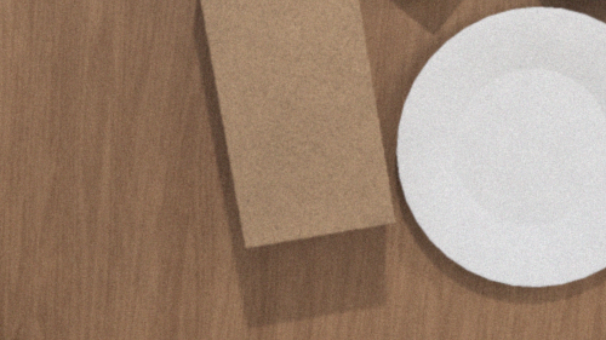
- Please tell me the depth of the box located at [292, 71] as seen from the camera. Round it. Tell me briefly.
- Its depth is about 62 cm.
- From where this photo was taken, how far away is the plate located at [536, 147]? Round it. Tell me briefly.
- Maybe 70 cm.
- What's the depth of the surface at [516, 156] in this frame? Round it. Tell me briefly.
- Looks like 70 cm.
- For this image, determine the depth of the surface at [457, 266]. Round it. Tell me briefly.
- 71 cm or so.
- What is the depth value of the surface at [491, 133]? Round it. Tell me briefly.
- It's roughly 70 cm from the lens.
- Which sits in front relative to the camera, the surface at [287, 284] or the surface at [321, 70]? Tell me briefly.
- Looks like the surface at [321, 70].
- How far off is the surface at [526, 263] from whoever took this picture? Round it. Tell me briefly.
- Roughly 69 cm from the viewpoint.
